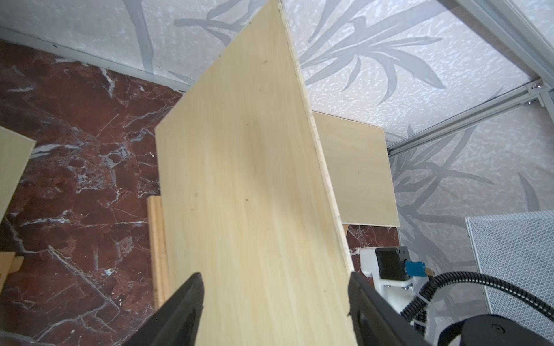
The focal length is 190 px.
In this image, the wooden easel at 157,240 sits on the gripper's left.
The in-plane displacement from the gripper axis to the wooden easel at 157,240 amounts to 200 mm to the left and 158 mm down.
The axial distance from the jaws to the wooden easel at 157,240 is 184 mm.
